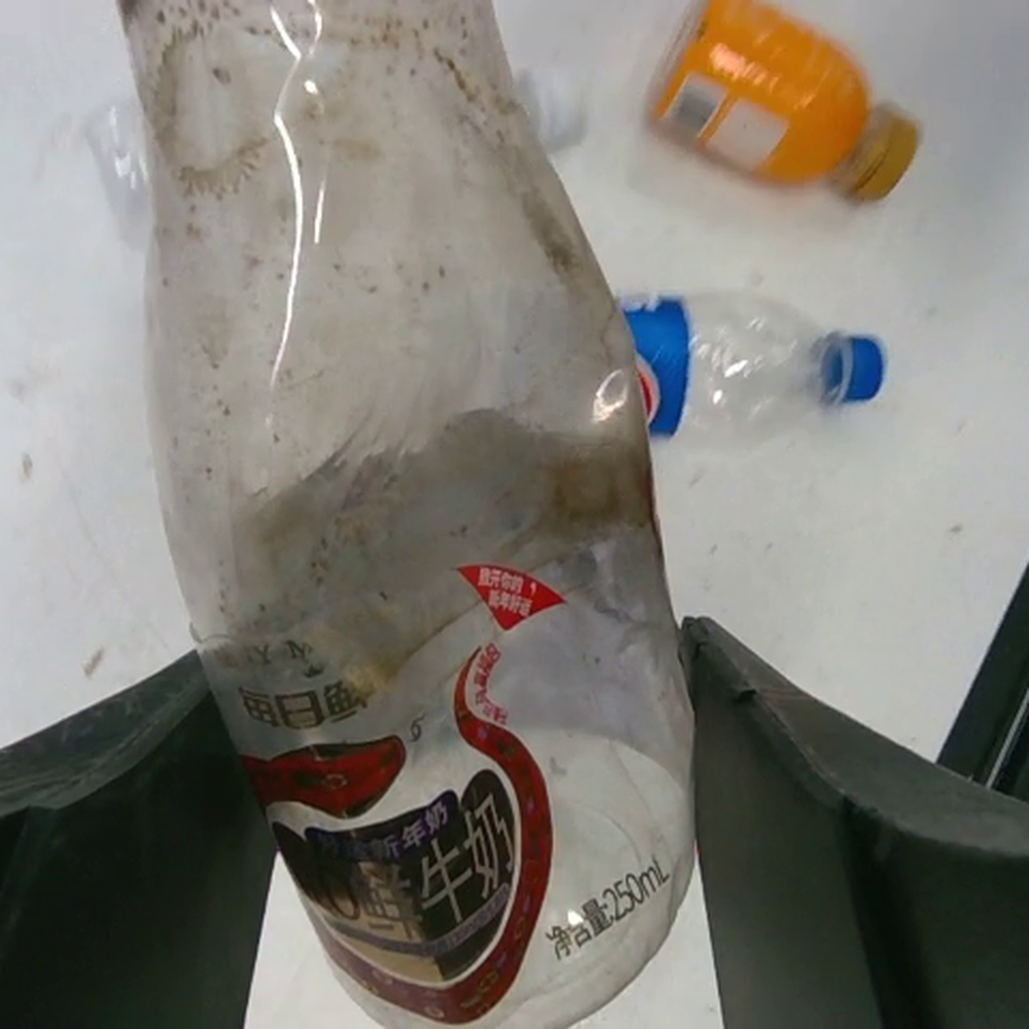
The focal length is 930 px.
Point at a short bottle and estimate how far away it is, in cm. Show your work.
Pixel: (747, 369)
Edges: (753, 296), (753, 442)
Size in pixels = 442 − 296 = 146 px
Physical size ≈ 6.8 cm
Depth = focal length × physical size ÷ size in pixels = 930 × 6.8 ÷ 146 = 43.3 cm
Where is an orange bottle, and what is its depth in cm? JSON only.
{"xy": [759, 91], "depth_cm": 39.7}
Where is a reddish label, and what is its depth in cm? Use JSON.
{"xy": [513, 594], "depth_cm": 10.8}
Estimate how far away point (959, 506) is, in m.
0.434
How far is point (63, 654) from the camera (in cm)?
39.7
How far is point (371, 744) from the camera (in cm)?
10.2
